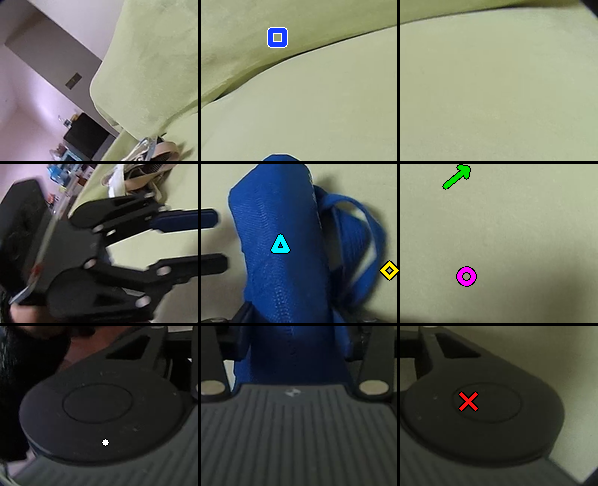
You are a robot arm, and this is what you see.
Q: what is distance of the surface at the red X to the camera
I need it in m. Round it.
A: 0.05 m
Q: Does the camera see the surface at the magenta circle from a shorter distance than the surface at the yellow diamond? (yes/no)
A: yes
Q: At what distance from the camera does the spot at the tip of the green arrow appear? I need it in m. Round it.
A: 0.16 m
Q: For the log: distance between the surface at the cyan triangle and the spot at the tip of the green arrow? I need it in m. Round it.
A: 0.14 m
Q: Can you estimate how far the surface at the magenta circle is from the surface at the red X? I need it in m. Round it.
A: 0.10 m
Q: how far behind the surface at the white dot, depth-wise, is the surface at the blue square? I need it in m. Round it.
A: 0.41 m
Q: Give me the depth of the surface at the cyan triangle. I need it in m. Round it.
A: 0.13 m
